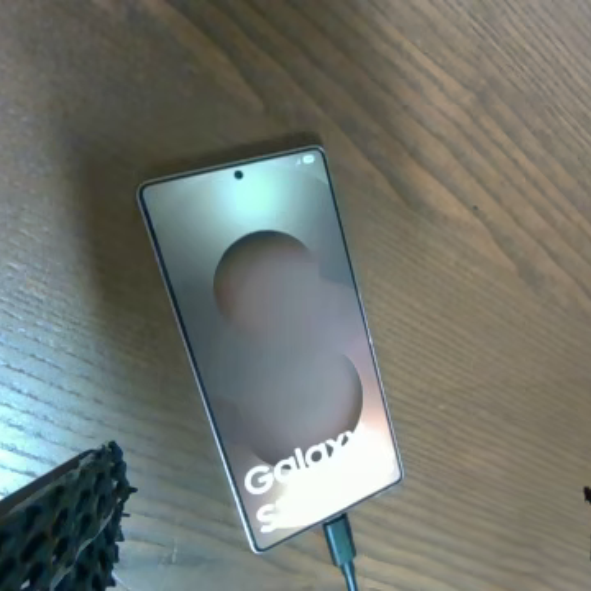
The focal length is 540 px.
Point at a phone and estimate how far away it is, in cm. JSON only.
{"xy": [242, 215], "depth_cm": 21.2}
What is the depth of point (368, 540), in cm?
26.4
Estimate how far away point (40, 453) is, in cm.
19.2
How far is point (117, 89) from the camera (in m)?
0.195
